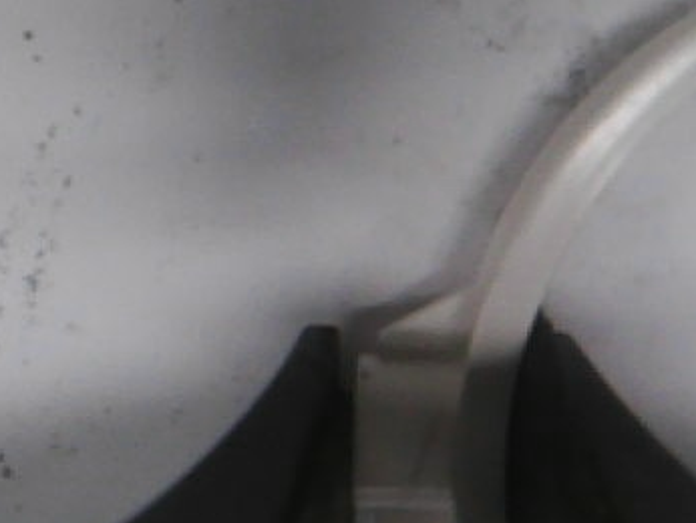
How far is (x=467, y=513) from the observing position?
4.97 inches

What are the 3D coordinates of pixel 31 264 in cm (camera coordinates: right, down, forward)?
(-3.8, 0.0, 12.6)

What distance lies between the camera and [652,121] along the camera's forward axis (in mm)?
118

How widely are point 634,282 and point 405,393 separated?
33 millimetres

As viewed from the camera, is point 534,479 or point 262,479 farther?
point 534,479

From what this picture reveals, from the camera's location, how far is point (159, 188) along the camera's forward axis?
0.408ft

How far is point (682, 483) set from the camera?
0.09m

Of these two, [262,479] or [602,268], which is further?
[602,268]

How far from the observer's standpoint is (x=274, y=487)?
0.09 m

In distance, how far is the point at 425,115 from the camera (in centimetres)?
12.3

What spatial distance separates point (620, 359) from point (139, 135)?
0.07 meters

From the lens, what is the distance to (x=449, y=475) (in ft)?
0.41

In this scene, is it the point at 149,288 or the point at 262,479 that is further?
the point at 149,288

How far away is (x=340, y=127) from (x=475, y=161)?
0.02 meters

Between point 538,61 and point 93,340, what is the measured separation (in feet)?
0.21

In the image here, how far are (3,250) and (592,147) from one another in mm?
73

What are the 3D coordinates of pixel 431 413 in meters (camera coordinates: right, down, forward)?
(0.010, 0.019, 0.124)

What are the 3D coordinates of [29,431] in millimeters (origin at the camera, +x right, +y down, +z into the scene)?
(-39, 21, 130)

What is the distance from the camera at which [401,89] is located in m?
0.12

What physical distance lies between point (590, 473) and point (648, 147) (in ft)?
0.17

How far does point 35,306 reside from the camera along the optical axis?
12.7cm
